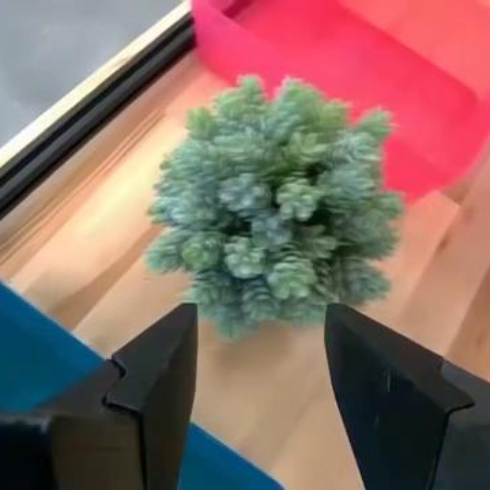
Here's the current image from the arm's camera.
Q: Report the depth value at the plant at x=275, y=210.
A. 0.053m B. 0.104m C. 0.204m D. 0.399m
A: C.
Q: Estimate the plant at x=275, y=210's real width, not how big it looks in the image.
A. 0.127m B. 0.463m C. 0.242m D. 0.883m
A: A.
